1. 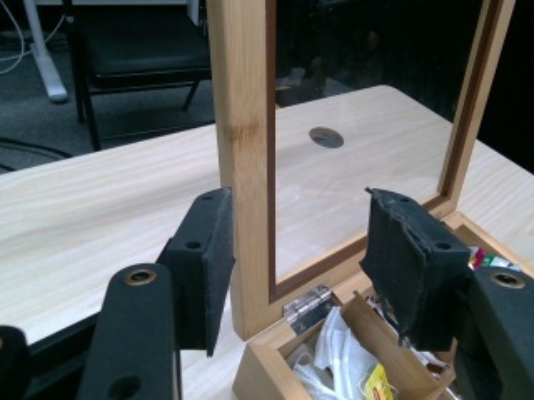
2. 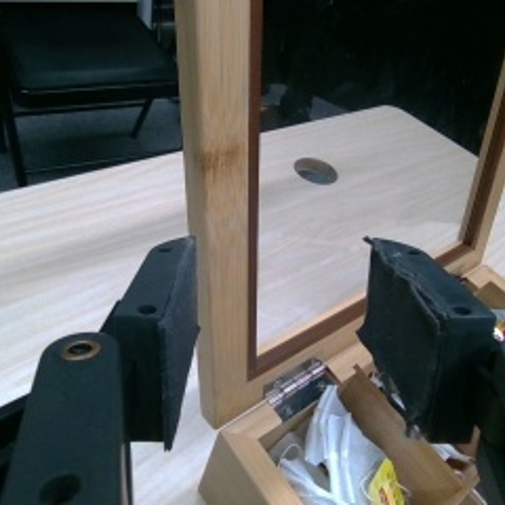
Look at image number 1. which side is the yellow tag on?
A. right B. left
A
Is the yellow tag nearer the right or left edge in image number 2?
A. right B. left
A
